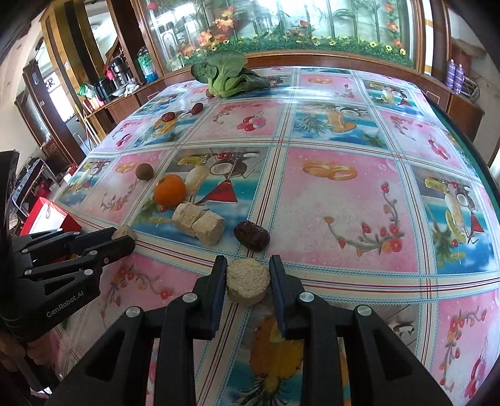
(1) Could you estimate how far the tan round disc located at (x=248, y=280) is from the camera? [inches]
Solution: 4.2 in
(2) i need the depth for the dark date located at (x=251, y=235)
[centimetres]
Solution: 13.0 cm
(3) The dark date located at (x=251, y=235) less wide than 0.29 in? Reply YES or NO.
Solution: NO
